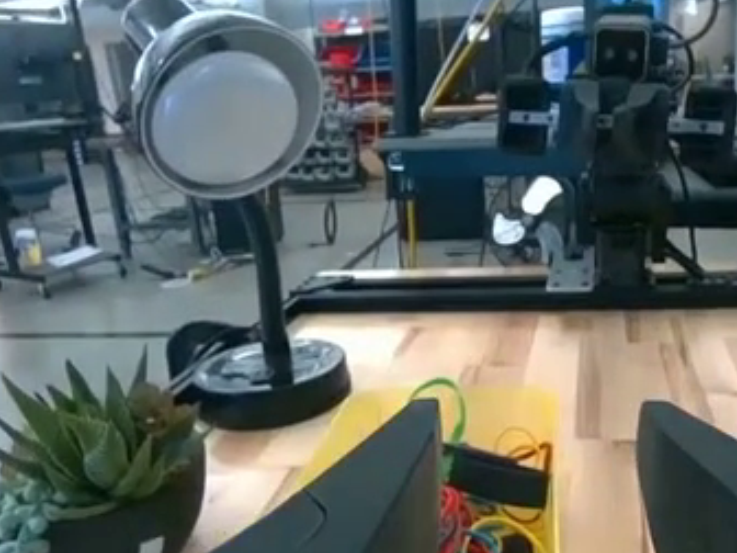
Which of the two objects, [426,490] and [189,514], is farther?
[189,514]

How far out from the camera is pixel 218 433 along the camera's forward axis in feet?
1.629

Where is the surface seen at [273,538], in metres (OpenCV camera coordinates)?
(-0.008, 0.024, 0.065)

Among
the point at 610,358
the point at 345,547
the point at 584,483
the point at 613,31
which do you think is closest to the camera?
the point at 345,547

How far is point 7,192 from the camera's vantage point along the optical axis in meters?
3.508

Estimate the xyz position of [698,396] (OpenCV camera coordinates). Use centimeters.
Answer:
(19.8, 7.2, 40.1)

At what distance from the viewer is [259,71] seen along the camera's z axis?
1.592 feet

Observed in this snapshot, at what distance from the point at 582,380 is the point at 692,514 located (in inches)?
14.75

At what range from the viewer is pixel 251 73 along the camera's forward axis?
0.483 meters

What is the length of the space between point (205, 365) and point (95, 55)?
11.504 ft

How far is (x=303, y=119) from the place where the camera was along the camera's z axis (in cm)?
50.9

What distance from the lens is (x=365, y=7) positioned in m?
3.683

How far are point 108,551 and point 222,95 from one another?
0.279 meters

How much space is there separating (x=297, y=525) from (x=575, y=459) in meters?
0.326

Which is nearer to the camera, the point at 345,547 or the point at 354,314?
the point at 345,547

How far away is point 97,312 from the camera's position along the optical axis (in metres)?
2.988

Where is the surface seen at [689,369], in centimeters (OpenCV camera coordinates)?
(20.7, 6.0, 43.1)

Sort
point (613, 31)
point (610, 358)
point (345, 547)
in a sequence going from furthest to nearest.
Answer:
point (613, 31) > point (610, 358) > point (345, 547)

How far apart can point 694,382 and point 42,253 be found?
3738mm

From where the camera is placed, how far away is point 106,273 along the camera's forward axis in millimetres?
3453

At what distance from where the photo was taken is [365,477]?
7.8 cm

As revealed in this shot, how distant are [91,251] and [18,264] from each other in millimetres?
314

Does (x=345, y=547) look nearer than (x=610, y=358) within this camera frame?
Yes
